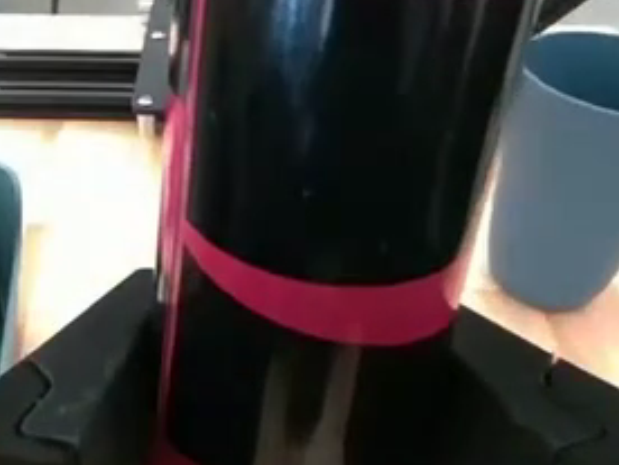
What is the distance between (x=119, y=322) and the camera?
8.5 centimetres

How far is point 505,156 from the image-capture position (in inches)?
14.35

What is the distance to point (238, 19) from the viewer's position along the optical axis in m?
0.065

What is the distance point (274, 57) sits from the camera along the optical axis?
0.212ft

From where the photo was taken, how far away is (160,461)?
3.46 inches

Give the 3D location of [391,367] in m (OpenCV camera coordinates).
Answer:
(0.008, 0.014, 0.079)

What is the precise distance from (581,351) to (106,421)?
0.342 metres

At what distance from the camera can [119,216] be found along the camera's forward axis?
16.39 inches

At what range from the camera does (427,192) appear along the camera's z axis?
0.071 metres

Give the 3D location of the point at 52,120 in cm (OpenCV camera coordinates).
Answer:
(-18.1, -7.9, 49.0)

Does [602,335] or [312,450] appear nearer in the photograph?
[312,450]

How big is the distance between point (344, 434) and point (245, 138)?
0.112 feet

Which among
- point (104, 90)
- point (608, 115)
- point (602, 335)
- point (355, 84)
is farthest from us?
point (104, 90)

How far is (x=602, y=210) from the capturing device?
0.341m

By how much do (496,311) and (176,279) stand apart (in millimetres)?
330

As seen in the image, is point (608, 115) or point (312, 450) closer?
point (312, 450)

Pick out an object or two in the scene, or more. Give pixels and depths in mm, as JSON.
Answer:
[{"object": "red paint bottle", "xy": [353, 176], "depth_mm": 68}]
